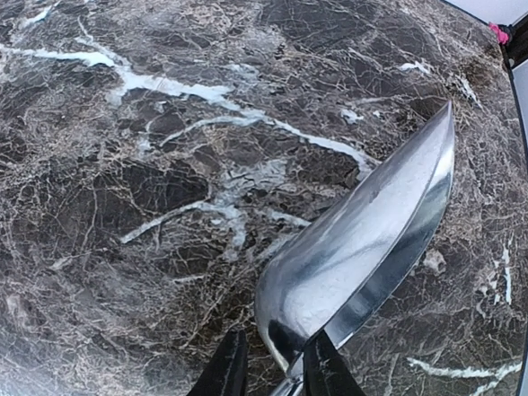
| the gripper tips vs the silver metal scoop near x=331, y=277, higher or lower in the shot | Lower |
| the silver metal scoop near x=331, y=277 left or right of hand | Right |
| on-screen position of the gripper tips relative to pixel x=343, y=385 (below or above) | Above |
